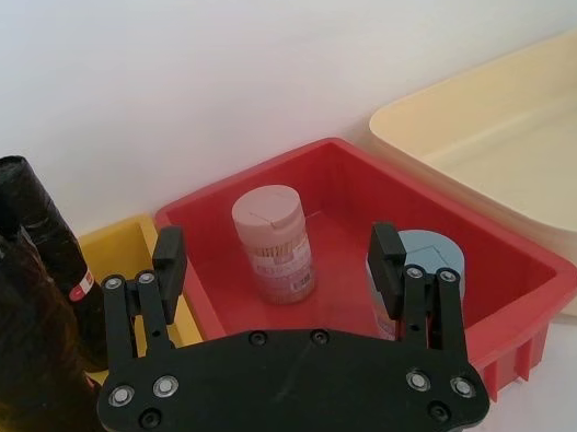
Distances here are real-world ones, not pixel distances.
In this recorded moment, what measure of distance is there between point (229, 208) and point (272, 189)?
0.07m

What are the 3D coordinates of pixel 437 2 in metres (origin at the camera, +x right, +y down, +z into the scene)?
(0.150, -0.215, 0.432)

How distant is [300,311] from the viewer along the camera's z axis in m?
0.34

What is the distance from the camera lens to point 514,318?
21.5 centimetres

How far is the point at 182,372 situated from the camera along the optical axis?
10.5 cm

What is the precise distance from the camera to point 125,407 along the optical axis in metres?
0.10

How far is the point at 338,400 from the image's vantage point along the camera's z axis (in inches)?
3.91

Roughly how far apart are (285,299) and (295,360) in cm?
23.4

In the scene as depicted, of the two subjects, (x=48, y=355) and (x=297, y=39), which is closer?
(x=48, y=355)

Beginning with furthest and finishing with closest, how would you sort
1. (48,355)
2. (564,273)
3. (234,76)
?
(234,76) > (564,273) > (48,355)

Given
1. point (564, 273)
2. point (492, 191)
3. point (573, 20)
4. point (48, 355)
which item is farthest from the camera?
point (573, 20)

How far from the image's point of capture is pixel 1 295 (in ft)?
0.55

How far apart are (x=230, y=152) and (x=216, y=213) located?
56 mm

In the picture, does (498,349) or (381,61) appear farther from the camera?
(381,61)

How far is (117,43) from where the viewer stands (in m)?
0.30

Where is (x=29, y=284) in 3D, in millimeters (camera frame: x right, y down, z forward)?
(-111, 30, 178)

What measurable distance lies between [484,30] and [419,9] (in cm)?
9.9

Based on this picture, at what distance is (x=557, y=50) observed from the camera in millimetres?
507

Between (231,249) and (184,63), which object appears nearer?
(184,63)

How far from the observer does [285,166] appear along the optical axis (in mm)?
400

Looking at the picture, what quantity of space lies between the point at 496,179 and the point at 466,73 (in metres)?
0.12

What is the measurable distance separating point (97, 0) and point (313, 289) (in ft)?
0.87

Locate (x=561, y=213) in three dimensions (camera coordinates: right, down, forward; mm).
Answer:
(235, -2, 383)
